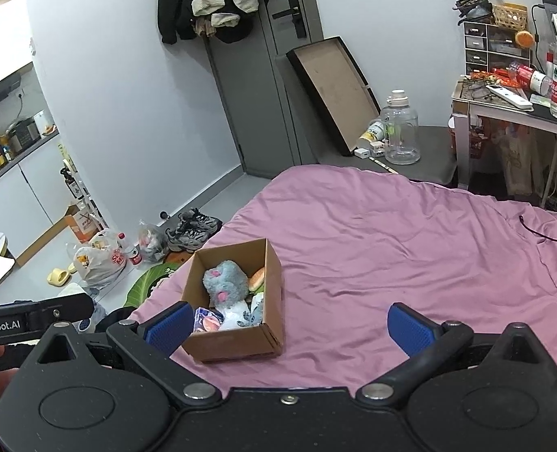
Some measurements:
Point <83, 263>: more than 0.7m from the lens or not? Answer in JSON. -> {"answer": true}
